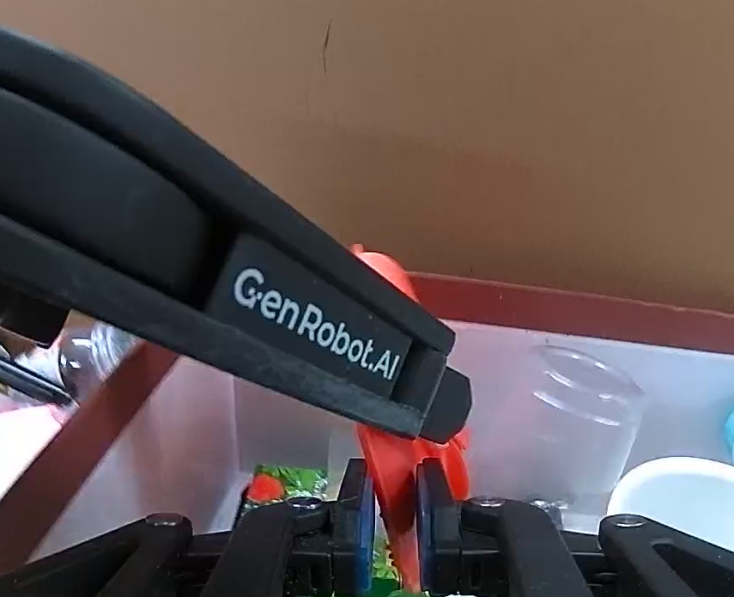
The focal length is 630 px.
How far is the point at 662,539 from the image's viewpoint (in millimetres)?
78

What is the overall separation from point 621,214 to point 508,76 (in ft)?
0.22

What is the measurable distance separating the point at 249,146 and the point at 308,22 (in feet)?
0.18

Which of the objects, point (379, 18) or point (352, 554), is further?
point (379, 18)

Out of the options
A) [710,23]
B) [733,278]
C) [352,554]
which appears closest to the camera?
[352,554]

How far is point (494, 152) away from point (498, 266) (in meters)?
0.04

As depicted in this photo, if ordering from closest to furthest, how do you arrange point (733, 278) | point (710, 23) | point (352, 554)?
point (352, 554) → point (710, 23) → point (733, 278)

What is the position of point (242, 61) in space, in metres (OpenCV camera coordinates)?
(-0.051, -0.096, 0.245)

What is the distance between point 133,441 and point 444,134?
0.15 metres

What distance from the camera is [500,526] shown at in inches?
3.54

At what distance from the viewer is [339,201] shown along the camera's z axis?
0.26 meters

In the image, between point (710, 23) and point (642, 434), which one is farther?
point (642, 434)

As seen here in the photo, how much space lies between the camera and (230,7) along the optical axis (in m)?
0.24

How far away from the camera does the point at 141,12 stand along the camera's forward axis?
24.8cm

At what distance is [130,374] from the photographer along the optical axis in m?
0.17

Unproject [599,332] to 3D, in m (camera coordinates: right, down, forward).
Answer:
(0.085, 0.012, 0.226)

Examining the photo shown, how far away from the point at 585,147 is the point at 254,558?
197 millimetres

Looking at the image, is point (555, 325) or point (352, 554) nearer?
point (352, 554)

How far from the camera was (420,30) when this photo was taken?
0.22 meters

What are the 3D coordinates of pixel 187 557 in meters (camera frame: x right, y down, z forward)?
(-0.024, 0.034, 0.079)

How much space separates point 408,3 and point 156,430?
171mm

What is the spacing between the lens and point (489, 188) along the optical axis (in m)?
0.24

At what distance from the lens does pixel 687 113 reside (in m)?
0.21
